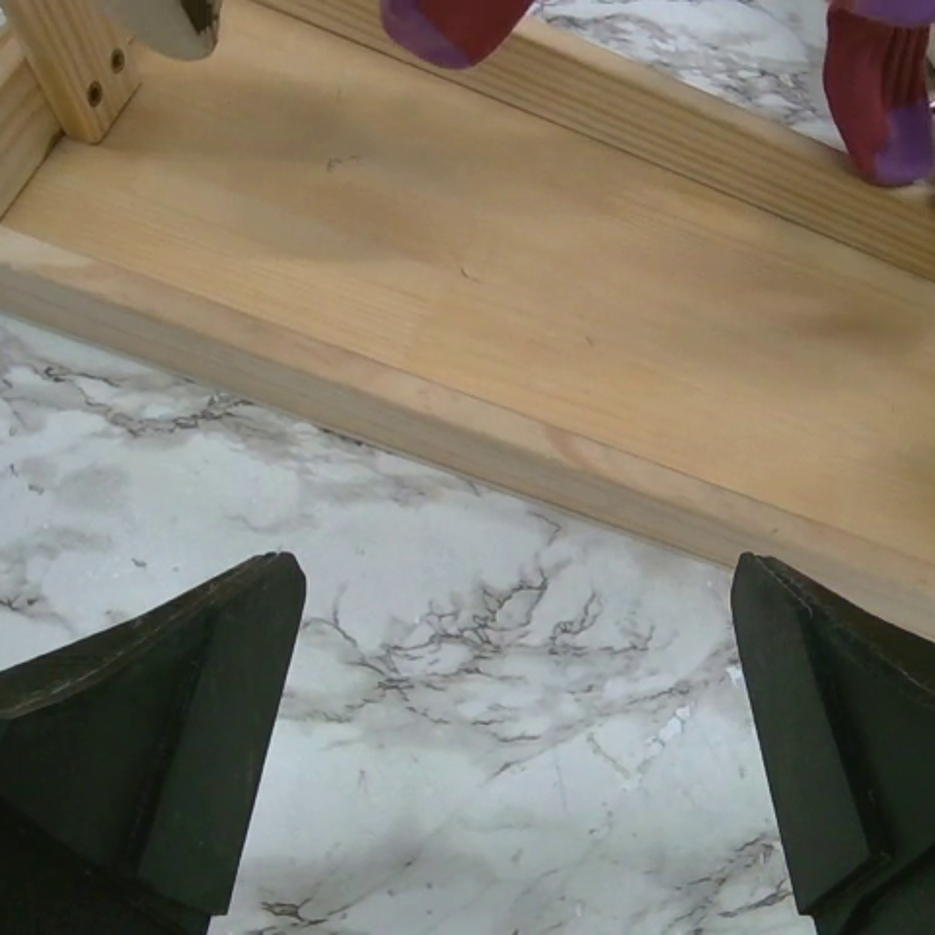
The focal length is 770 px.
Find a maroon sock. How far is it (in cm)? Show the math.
Position in the image: (875, 59)
Opposite edges: (827, 97), (926, 92)
Span in the image = sqrt((926 - 827)**2 + (97 - 92)**2) = 99 px
Physical span ~ 4.7 cm
Depth = focal length * physical span / span in the image = 770 * 4.7 / 99 = 36.6 cm
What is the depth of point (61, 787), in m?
0.076
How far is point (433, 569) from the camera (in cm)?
34.6
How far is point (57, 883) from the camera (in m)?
0.076
